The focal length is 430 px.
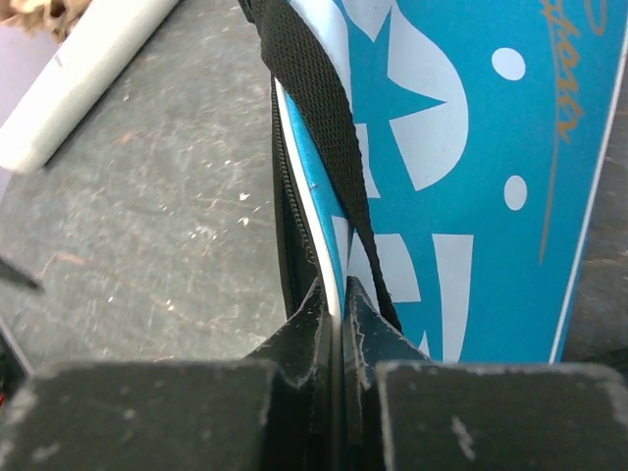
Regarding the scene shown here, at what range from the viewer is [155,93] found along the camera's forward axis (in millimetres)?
527

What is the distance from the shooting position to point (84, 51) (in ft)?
1.736

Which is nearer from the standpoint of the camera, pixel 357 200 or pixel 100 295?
pixel 357 200

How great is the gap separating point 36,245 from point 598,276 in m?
0.693

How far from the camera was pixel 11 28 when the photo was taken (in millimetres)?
698

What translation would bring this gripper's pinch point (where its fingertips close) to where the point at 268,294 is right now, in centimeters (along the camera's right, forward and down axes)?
(-4.9, 23.2, 3.5)

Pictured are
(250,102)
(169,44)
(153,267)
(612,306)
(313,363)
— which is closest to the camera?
(313,363)

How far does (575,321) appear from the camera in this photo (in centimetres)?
24.4

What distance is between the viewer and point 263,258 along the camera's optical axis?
390mm

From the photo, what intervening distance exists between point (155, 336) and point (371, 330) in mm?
416

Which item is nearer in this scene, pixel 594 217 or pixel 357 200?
pixel 357 200

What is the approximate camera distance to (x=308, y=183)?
12.1 centimetres

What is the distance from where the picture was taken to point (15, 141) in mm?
597

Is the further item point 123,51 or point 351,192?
point 123,51

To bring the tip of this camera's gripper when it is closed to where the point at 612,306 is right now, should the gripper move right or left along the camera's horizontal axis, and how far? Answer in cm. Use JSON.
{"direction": "right", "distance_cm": 16.6}

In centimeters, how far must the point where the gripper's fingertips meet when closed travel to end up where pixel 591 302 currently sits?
18.3

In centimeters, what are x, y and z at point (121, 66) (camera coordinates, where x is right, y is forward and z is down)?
(-24.7, 56.2, -21.8)

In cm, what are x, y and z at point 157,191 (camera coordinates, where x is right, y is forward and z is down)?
(-17.7, 49.6, -5.0)

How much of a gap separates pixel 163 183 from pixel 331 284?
425 mm

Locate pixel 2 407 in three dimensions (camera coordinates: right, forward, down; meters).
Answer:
(-0.416, 0.594, 0.231)

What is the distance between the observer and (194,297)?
0.434 meters

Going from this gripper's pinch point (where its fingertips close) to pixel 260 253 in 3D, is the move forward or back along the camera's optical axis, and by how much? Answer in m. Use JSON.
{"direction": "forward", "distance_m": 0.244}

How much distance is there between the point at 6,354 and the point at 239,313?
0.433 meters

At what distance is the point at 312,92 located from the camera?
12.9 centimetres

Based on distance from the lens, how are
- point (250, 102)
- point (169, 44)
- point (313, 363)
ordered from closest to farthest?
1. point (313, 363)
2. point (250, 102)
3. point (169, 44)

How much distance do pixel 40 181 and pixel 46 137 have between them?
0.294ft

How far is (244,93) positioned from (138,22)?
0.193m
